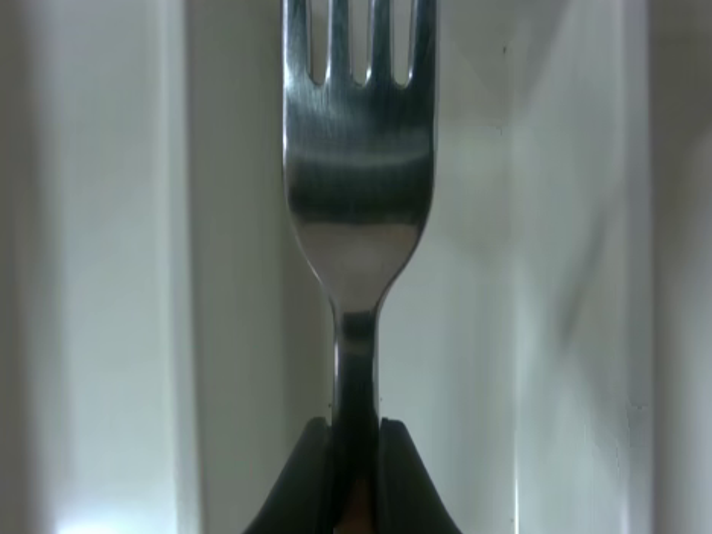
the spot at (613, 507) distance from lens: 16 centimetres
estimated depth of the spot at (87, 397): 16 centimetres
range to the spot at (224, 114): 16 centimetres
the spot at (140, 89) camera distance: 16 centimetres
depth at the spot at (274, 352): 16 centimetres
